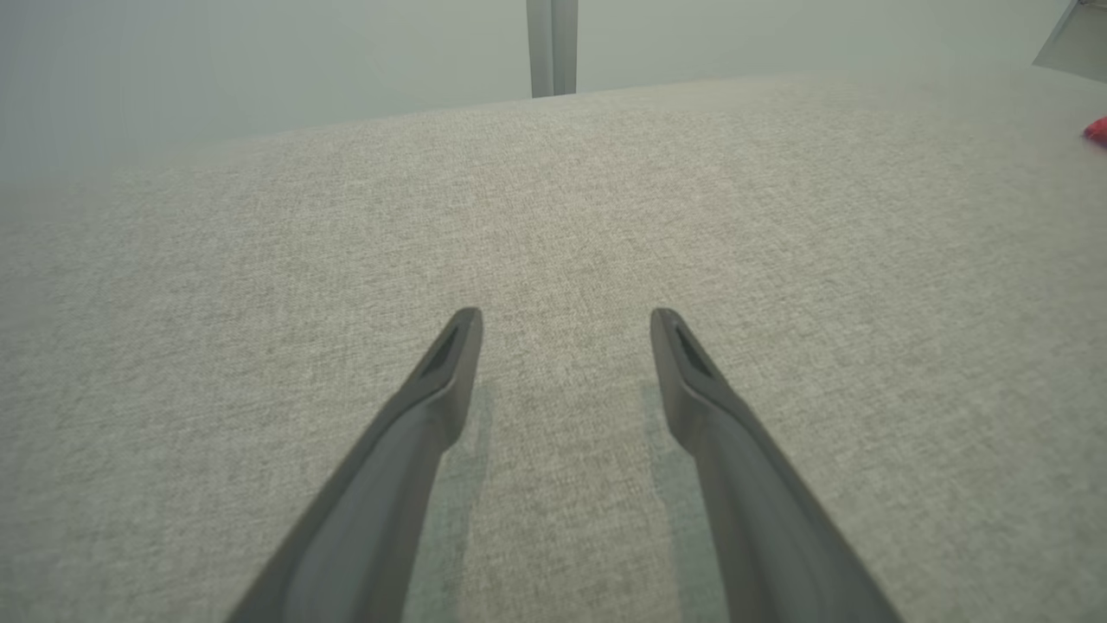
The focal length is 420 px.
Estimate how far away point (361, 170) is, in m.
0.212
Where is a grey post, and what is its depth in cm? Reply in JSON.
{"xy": [552, 47], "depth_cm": 57.4}
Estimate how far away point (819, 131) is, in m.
0.236
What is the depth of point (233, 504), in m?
0.099
